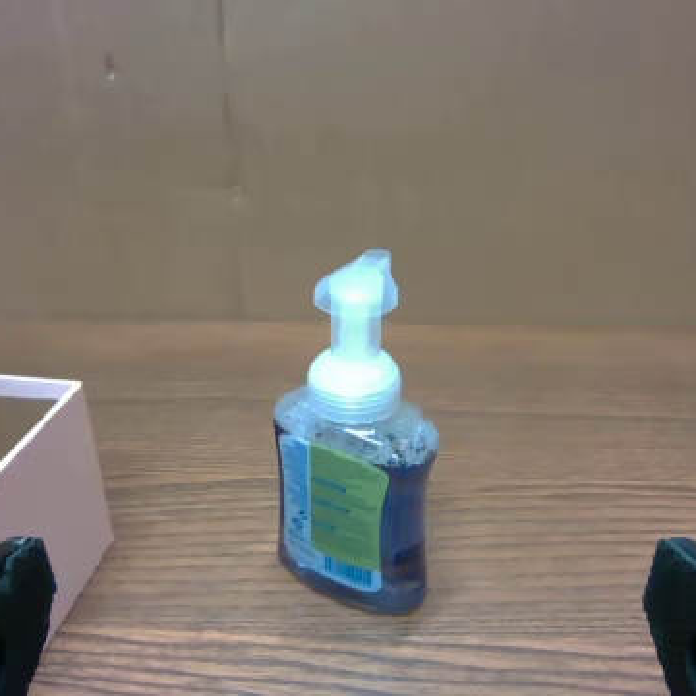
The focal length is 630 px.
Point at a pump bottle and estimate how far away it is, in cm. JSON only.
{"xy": [356, 455], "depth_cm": 27.5}
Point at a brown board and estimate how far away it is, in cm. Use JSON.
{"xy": [600, 157], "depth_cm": 55.9}
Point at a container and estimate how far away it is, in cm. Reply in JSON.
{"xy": [18, 482], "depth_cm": 26.1}
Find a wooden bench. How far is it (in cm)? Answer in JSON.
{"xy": [600, 505], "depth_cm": 38.7}
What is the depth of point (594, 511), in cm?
38.1
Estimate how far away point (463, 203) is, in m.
0.581
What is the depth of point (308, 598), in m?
0.321
